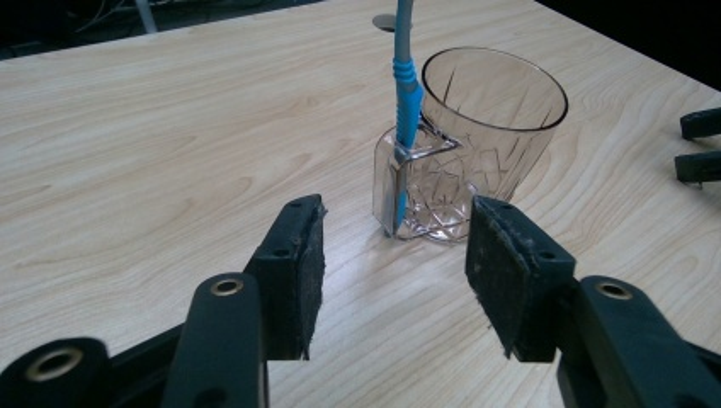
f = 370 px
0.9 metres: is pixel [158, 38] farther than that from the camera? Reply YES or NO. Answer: NO
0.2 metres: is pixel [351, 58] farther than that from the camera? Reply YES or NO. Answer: YES
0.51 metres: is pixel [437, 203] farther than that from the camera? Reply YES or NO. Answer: NO
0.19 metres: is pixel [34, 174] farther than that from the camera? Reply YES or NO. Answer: YES
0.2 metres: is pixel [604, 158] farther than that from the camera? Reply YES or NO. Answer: YES
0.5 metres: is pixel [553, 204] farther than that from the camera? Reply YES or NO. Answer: NO
